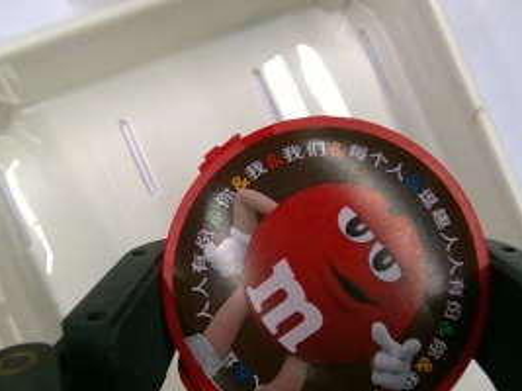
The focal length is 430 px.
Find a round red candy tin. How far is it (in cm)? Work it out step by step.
Location: (325, 268)
Edge pixels: (165, 281), (487, 281)
Size in the image = 487 - 165 = 322 px
True size ~ 6.2 cm
Distance from the camera = focal length * true size / size in the image = 430 * 6.2 / 322 = 8.3 cm
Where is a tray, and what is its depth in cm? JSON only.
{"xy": [51, 133], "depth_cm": 18.0}
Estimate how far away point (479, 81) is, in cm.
21.5
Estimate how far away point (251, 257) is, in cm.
8.1
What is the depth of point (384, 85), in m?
0.204
